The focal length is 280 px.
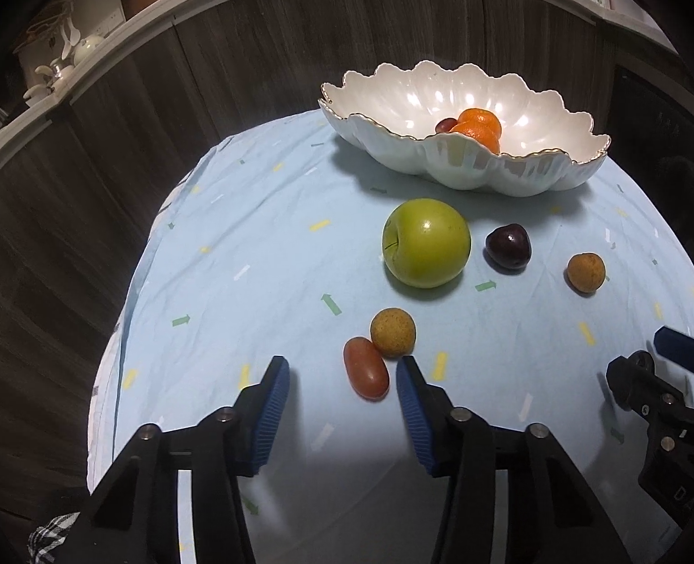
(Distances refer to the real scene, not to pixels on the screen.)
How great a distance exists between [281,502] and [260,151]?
33.7 centimetres

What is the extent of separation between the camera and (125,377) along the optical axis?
135 mm

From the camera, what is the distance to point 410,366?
0.339ft

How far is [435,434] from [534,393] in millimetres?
81

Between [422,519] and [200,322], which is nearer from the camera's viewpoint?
[422,519]

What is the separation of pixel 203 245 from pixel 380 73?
11.69 inches

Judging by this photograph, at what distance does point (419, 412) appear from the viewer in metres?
0.076

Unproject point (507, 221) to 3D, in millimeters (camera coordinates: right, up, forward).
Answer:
(118, 45, 175)

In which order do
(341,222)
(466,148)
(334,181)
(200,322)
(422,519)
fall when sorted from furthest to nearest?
1. (334,181)
2. (341,222)
3. (200,322)
4. (466,148)
5. (422,519)

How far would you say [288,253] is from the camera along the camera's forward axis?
18.0 centimetres

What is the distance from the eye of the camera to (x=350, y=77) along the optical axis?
0.258 meters

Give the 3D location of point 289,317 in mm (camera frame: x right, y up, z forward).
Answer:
(-32, -19, 150)

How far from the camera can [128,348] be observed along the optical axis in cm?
14.8

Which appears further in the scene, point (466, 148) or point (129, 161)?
point (129, 161)

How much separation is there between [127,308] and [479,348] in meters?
0.243

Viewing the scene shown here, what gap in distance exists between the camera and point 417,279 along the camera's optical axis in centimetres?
13.3

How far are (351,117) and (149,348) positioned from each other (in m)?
0.205

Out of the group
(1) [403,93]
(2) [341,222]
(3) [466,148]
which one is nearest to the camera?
(3) [466,148]

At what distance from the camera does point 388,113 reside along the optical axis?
0.283m

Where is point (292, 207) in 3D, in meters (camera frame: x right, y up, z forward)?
(-0.043, 0.060, 0.212)

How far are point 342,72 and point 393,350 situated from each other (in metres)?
0.534

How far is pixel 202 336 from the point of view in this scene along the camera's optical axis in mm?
149

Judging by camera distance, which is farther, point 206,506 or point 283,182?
point 283,182
